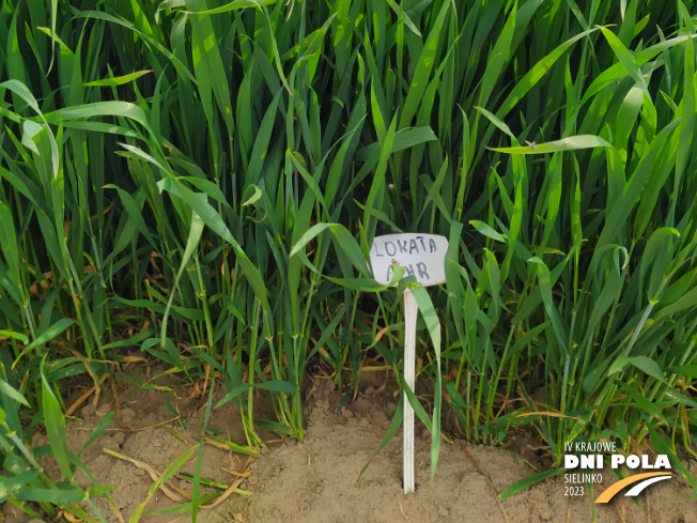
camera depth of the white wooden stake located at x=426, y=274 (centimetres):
81.0
